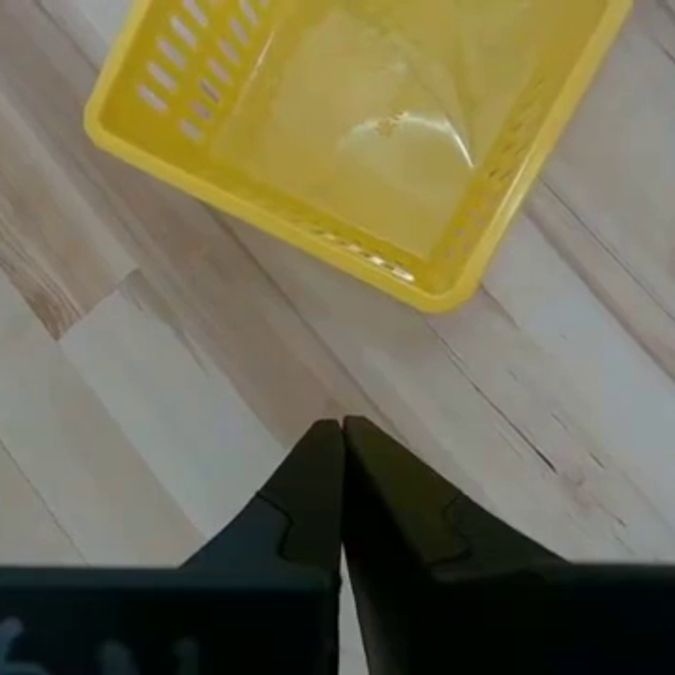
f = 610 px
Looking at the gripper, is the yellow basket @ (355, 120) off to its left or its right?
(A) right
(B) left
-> (A)
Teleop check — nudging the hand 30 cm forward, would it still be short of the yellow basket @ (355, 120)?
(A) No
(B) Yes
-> (A)
